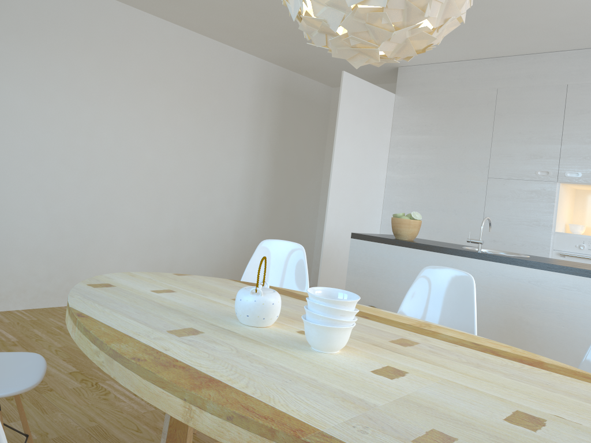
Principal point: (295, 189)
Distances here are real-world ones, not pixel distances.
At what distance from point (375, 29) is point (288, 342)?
0.93 metres

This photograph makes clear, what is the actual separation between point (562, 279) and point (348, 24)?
1992 millimetres

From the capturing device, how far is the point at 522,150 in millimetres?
4622

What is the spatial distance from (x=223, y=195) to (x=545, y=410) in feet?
15.4

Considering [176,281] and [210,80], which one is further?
[210,80]

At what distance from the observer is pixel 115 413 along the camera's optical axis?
2475 millimetres

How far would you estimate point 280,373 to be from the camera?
1.18m

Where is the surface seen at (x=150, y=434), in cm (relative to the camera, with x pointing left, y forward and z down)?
(66, 232, 111)

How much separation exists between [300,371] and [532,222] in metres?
3.90

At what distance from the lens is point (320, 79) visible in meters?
6.52

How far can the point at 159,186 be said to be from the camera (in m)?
4.99

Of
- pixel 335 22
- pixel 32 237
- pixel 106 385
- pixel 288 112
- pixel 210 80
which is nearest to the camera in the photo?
pixel 335 22

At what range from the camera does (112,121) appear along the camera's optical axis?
457 centimetres

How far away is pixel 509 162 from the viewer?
15.4 ft

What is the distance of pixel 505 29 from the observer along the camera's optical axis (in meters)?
4.13

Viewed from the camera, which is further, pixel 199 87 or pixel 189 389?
pixel 199 87

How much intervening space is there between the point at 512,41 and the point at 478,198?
1443 mm

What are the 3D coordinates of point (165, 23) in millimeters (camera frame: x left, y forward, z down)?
(1245, 4910, -1590)

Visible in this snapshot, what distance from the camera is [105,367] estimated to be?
1241 millimetres

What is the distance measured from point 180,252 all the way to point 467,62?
3.45m

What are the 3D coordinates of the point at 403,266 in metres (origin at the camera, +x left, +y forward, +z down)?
(-0.70, 3.30, 0.50)

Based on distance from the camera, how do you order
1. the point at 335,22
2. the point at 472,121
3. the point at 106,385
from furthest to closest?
1. the point at 472,121
2. the point at 106,385
3. the point at 335,22

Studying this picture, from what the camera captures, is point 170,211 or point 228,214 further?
point 228,214
